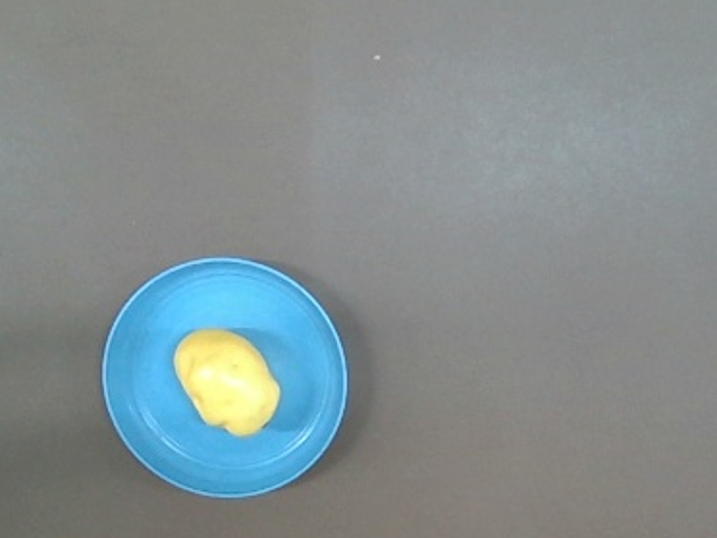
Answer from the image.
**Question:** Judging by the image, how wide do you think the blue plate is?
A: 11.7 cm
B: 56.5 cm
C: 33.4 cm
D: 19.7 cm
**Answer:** D

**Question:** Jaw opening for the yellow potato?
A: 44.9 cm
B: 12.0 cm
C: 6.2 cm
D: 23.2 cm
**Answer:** C

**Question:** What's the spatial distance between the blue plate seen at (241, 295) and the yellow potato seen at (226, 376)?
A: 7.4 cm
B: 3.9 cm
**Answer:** A

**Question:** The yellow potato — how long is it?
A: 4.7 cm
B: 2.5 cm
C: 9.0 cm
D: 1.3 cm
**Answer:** C

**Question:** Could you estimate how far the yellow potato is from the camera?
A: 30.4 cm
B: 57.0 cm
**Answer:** B

